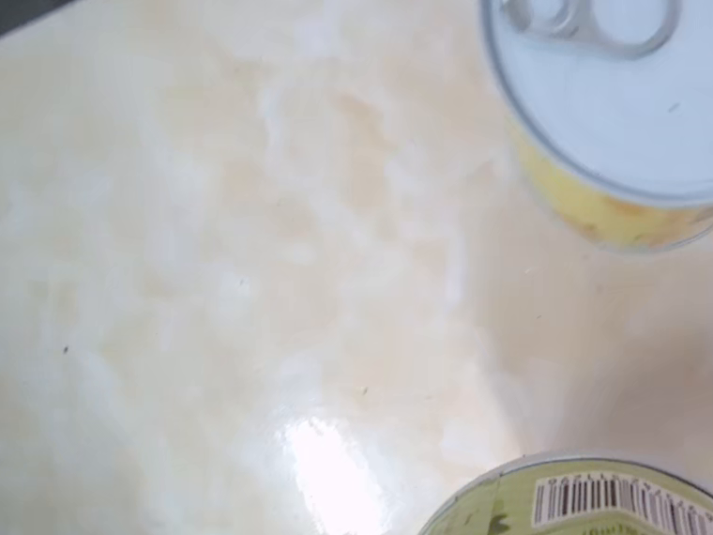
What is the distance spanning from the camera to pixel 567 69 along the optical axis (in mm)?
117

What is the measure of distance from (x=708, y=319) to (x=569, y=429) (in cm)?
4.9

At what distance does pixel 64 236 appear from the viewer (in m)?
0.22

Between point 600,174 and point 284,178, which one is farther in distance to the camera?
point 284,178

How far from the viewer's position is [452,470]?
0.18m

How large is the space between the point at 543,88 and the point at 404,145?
0.07 m

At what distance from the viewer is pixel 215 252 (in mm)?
204

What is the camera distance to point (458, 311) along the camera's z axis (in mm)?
180

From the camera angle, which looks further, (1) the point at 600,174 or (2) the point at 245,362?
(2) the point at 245,362

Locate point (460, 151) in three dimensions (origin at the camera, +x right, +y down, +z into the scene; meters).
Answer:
(0.030, -0.031, 0.184)

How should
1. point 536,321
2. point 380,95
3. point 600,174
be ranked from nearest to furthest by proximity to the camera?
point 600,174 < point 536,321 < point 380,95

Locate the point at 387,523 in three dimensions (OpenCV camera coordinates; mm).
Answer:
(9, 68, 181)

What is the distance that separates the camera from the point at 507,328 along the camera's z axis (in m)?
0.17

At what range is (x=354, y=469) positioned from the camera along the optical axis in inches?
7.29

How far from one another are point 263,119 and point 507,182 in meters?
0.07

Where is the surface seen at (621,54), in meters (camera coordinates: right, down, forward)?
(0.049, -0.038, 0.114)

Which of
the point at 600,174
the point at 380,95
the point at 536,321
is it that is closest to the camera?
the point at 600,174

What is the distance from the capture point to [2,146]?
0.742 ft

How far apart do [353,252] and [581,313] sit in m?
0.07

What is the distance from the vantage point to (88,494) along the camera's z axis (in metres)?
0.21

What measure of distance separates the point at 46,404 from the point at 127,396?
0.076 feet

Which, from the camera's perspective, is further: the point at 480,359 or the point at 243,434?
the point at 243,434

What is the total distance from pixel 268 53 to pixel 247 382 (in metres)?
0.09
